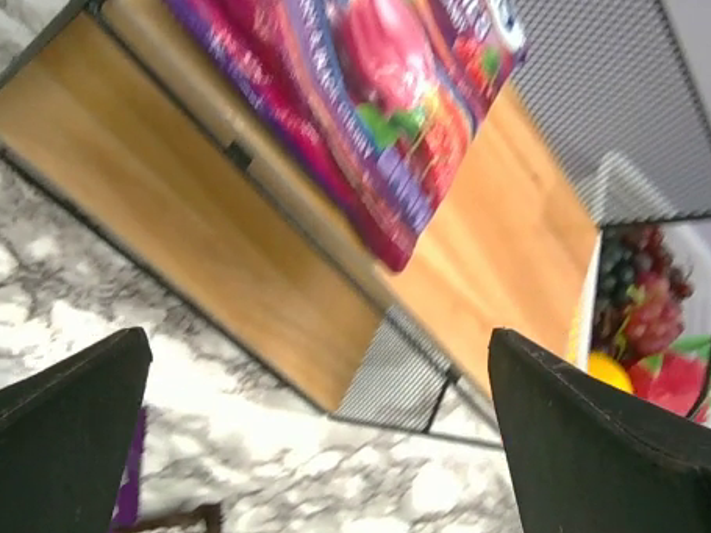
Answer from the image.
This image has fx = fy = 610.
The wooden board seen at <78, 114> is at a depth of 32.3 cm.
The arm's lateral step to align the jaws with the wooden board seen at <78, 114> is 13.3 cm to the left.
The distance separating the packet seen at <357, 16> from the fingertips is 12.3 cm.
